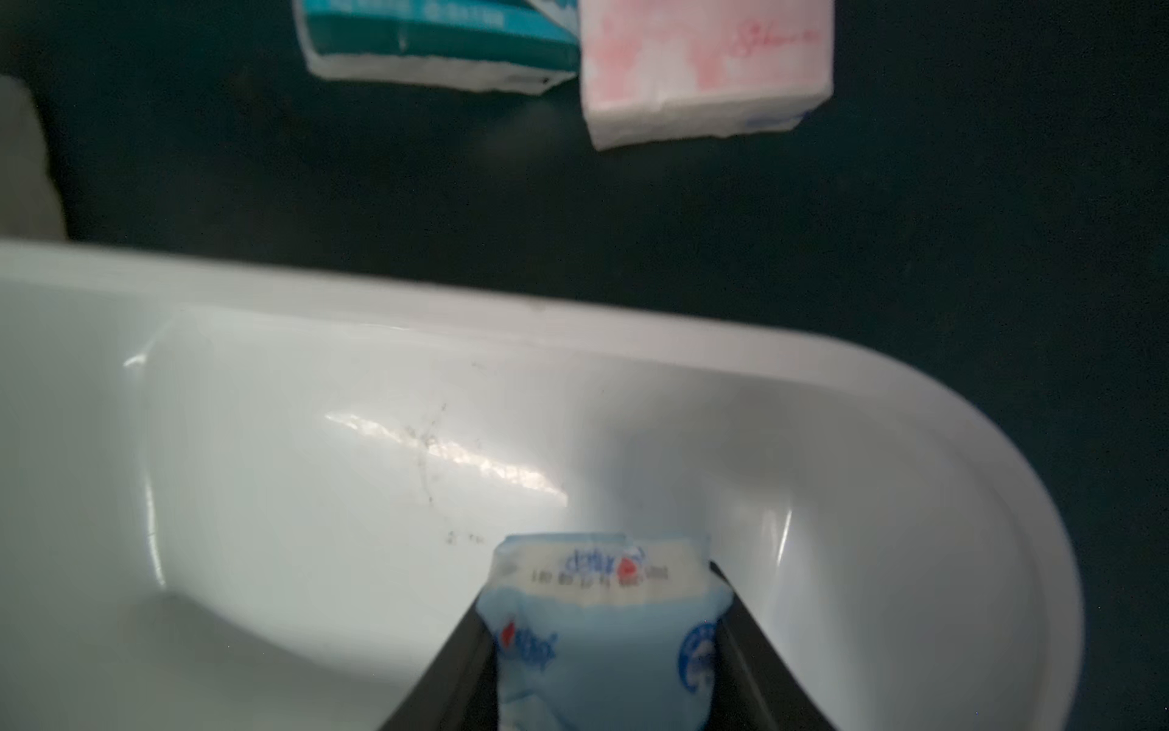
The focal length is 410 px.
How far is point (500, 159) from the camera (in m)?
0.118
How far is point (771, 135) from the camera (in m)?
0.112
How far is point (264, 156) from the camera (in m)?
0.122
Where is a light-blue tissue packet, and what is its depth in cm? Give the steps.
Pixel: (598, 610)
Endpoints: (491, 632), (714, 632)
Apparent size = 714 - 491 = 223 px
Actual size ≈ 3.8 cm
Depth = focal length · actual size / apparent size = 410 · 3.8 / 223 = 7.0 cm
